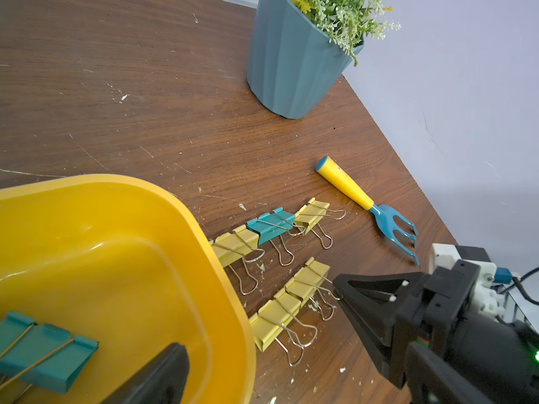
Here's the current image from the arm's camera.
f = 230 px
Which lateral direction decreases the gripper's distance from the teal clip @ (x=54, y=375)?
Left.
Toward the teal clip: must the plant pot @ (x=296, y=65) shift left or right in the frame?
Left.
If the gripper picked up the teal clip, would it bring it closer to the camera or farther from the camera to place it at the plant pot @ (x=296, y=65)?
Farther.
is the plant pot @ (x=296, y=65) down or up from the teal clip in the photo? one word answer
Up.
